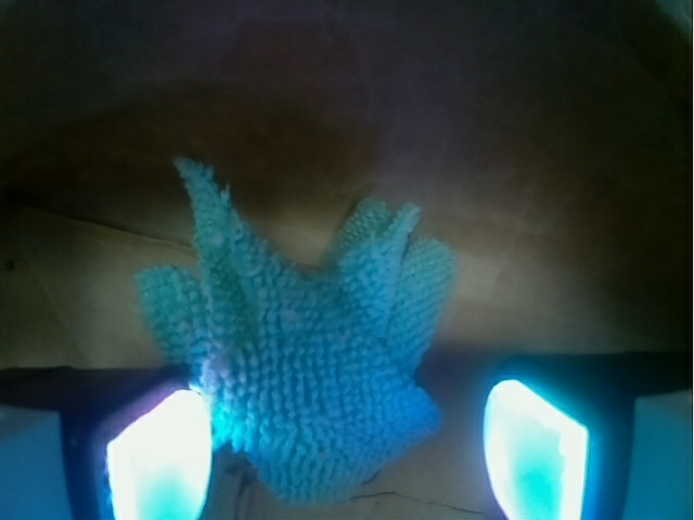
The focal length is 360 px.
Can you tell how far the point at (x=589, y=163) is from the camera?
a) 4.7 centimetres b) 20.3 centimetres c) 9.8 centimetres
c) 9.8 centimetres
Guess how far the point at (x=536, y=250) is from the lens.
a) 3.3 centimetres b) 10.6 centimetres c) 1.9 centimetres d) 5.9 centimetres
b) 10.6 centimetres
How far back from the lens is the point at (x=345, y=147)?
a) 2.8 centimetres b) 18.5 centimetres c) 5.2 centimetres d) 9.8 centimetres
d) 9.8 centimetres
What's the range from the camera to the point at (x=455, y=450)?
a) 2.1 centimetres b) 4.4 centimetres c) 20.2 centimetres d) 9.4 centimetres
d) 9.4 centimetres
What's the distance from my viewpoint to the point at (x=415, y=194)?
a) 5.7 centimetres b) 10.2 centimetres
b) 10.2 centimetres
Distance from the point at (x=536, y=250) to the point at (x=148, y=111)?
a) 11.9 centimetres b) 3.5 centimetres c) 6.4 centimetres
a) 11.9 centimetres
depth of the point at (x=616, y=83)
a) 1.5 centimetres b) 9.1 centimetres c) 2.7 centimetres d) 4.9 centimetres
b) 9.1 centimetres
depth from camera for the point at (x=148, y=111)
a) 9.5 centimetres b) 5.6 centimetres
a) 9.5 centimetres
